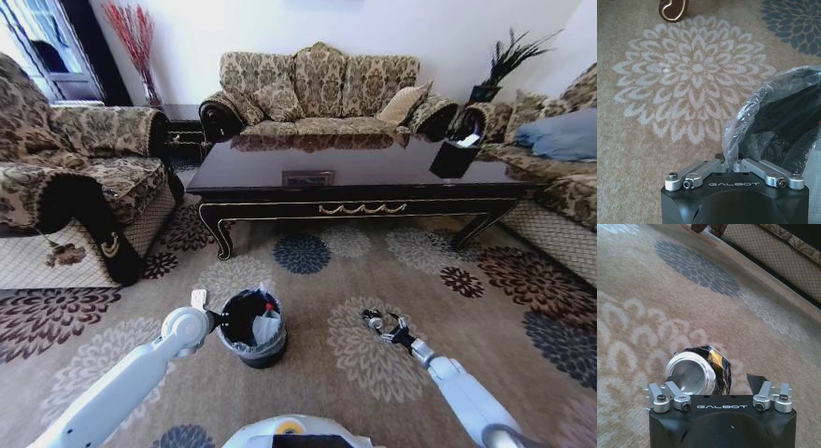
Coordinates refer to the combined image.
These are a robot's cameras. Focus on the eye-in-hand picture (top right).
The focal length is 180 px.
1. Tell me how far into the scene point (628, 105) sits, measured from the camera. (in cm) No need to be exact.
Close to 47 cm.
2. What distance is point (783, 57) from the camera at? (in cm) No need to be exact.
Point (783, 57) sits about 56 cm away.
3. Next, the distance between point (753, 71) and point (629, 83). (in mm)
I get 345 mm.
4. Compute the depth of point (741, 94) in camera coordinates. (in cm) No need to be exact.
Somewhere near 50 cm.
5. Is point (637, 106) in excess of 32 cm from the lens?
Yes
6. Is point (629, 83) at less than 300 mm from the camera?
No
